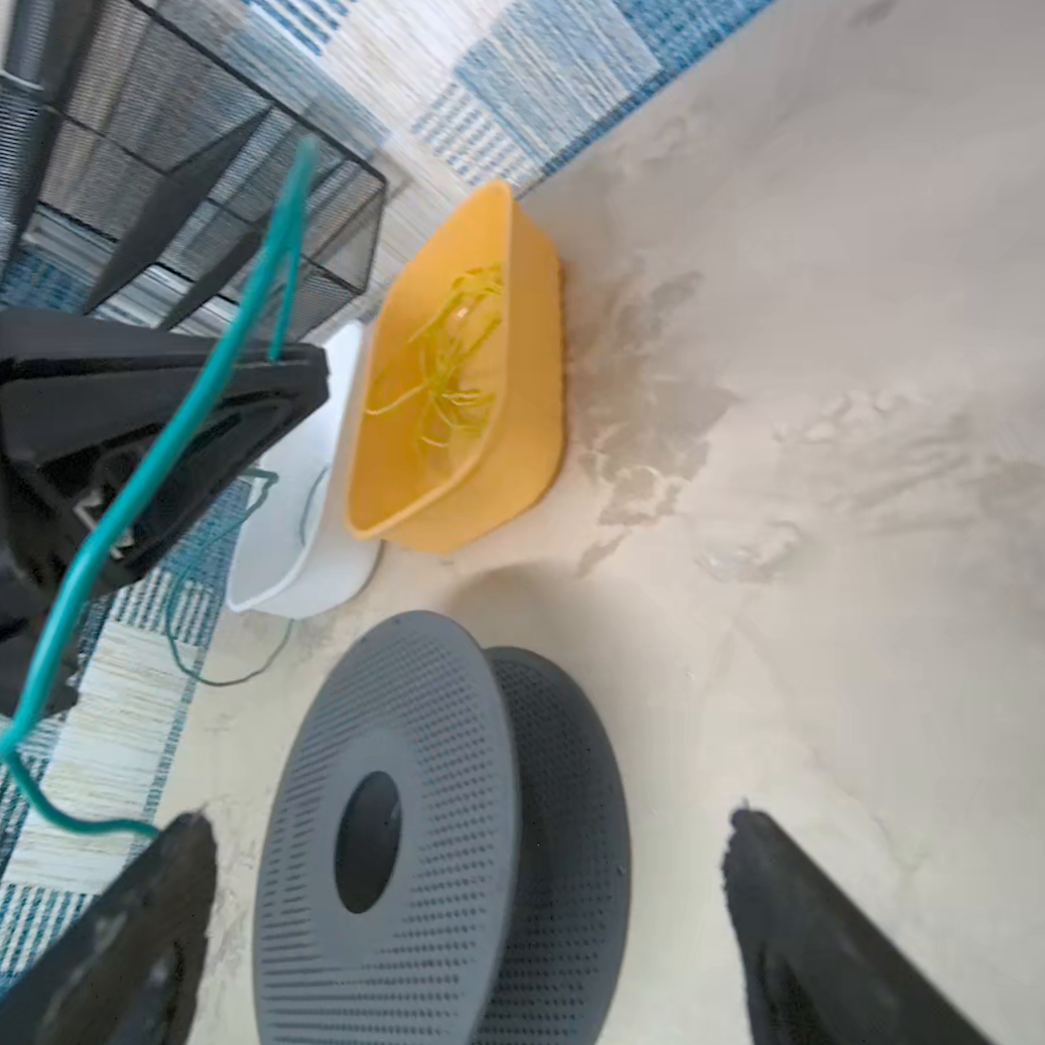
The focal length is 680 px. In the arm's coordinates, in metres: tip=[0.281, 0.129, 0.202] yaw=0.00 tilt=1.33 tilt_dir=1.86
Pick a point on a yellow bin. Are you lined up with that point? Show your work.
Yellow bin: pixel (484, 468)
Going straight down, the gripper lands at: (975, 986)
Error right in the picture ≈ -0.121 m
Error up in the picture ≈ 0.225 m
Picture right, in the arm's axes = (cos(yaw), sin(yaw)) = (cos(0.00), sin(0.00)) = (1.000, 0.000)
Picture up, in the arm's axes = (-sin(yaw), cos(yaw)) = (0.000, 1.000)
Move = error right × picture right + error up × picture up = -0.121 × (1.000, 0.000) + 0.225 × (0.000, 1.000) = (-0.121, 0.225) m
Goal = tip + move = (0.281, 0.129) + (-0.121, 0.225) = (0.160, 0.354) m
Length of the move = √((-0.121)² + 0.225²) = 0.255 m
Lined up (within 0.02 m)? 0.255 ≥ 0.02, so no
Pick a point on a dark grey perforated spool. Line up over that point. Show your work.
Dark grey perforated spool: pixel (436, 975)
Going straight down, the gripper lands at: (975, 986)
Error right in the picture ≈ -0.152 m
Error up in the picture ≈ 0.012 m
Picture right, in the arm's axes = (cos(yaw), sin(yaw)) = (cos(0.00), sin(0.00)) = (1.000, 0.000)
Picture up, in the arm's axes = (-sin(yaw), cos(yaw)) = (0.000, 1.000)
Move = error right × picture right + error up × picture up = -0.152 × (1.000, 0.000) + 0.012 × (0.000, 1.000) = (-0.152, 0.012) m
Goal = tip + move = (0.281, 0.129) + (-0.152, 0.012) = (0.129, 0.141) m
Length of the move = √((-0.152)² + 0.012²) = 0.152 m
Lined up already (within 0.02 m)? 0.152 ≥ 0.02, so no
